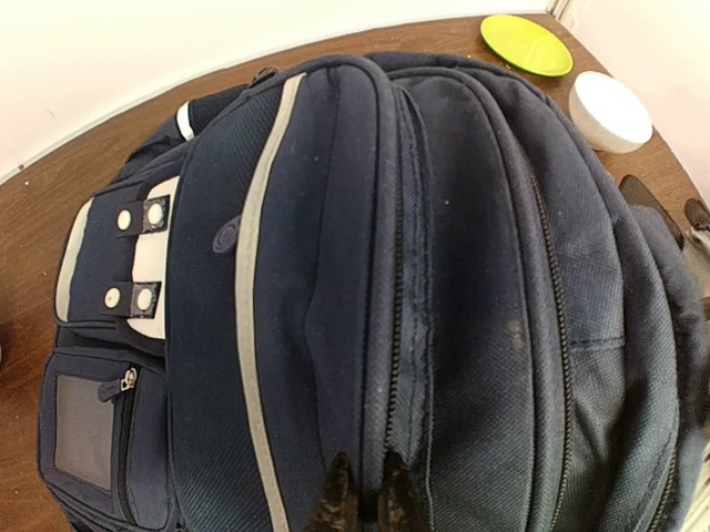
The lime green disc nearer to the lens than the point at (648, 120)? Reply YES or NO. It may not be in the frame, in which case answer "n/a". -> NO
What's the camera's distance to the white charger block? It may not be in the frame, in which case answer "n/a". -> n/a
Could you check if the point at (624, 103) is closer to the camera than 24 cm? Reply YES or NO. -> NO
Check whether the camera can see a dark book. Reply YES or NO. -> NO
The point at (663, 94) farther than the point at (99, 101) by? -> 7.2 cm
